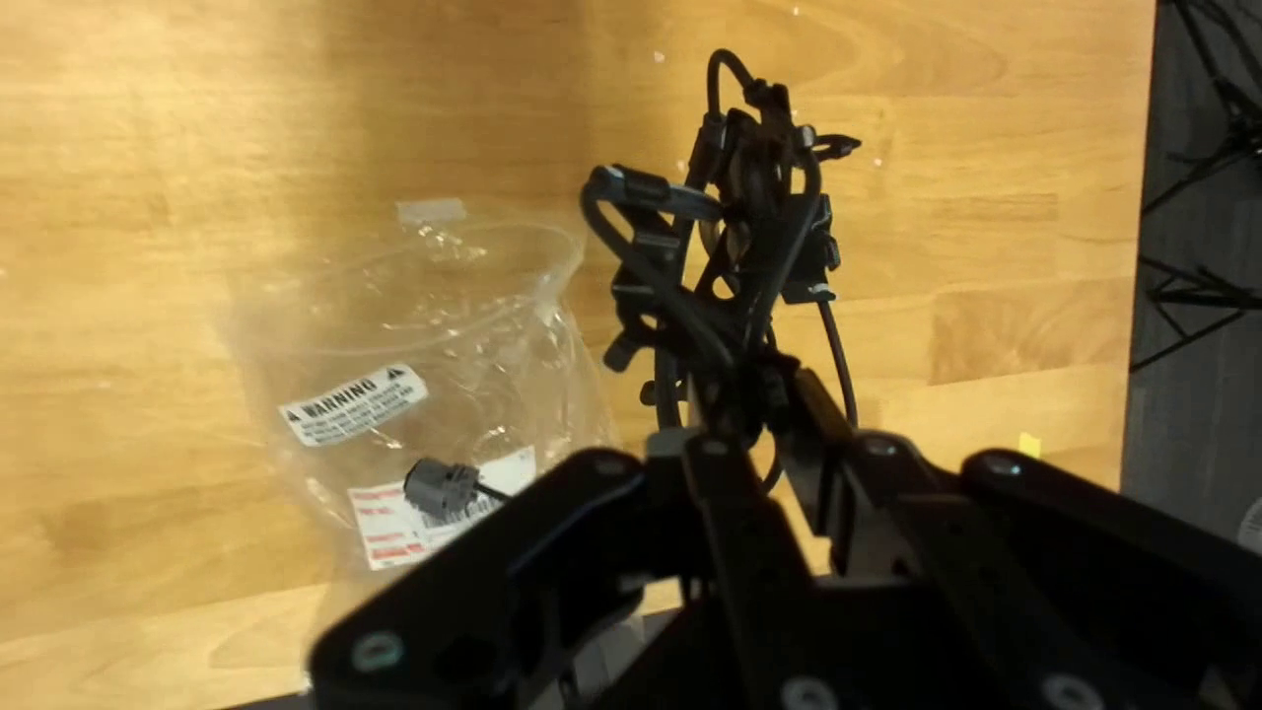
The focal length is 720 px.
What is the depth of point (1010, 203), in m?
0.598
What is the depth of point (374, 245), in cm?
44.6
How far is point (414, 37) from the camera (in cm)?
44.0
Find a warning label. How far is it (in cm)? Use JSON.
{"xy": [375, 397], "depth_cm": 35.0}
